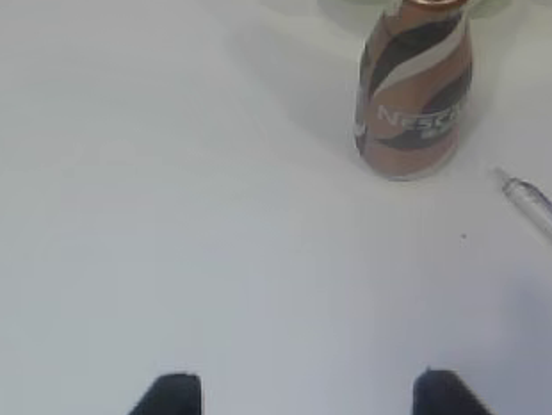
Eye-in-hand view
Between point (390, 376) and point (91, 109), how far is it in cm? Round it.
23
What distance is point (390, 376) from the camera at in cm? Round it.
44
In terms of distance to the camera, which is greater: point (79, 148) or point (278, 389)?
point (79, 148)
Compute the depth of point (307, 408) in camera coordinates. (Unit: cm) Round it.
43
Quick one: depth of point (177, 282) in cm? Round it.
46
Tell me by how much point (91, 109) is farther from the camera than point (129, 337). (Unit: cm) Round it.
7
